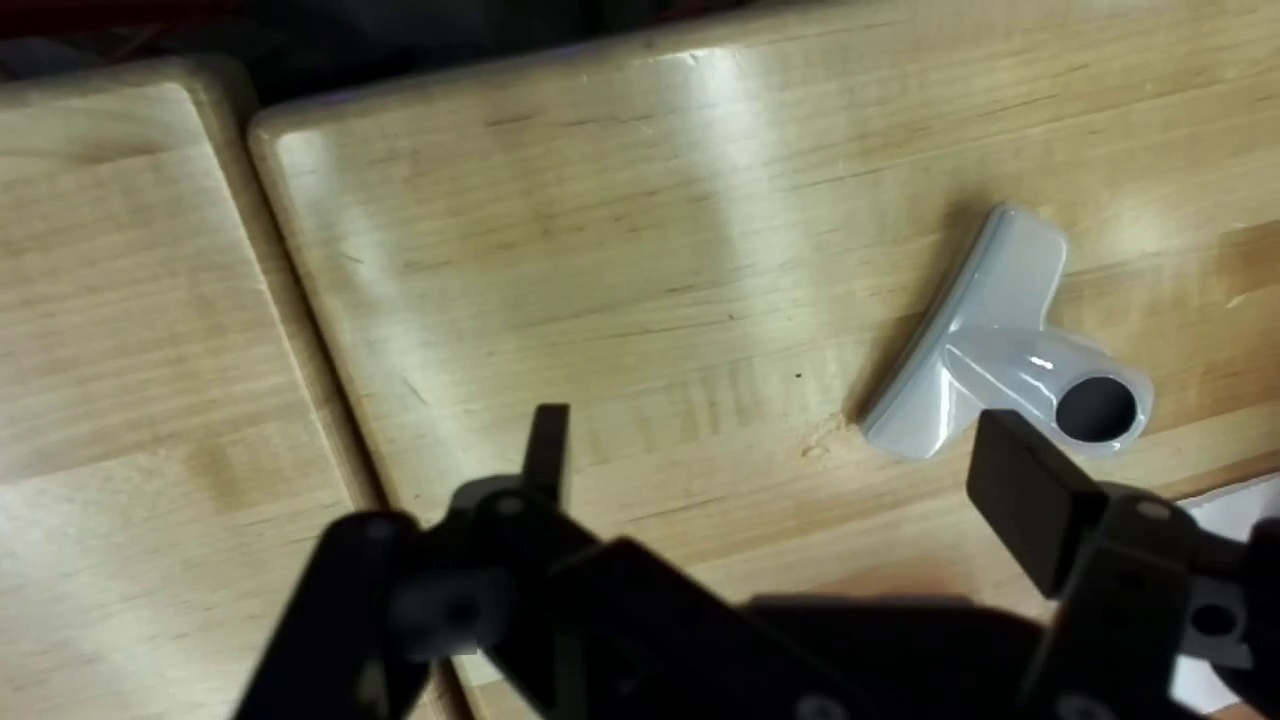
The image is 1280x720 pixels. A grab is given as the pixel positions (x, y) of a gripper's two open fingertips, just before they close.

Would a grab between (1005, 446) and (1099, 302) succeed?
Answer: Yes

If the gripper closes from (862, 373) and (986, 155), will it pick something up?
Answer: No

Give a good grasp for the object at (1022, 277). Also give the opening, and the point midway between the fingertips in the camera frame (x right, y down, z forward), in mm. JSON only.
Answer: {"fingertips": [[981, 438], [1103, 230]], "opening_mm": 76, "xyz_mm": [130, -7, 240]}

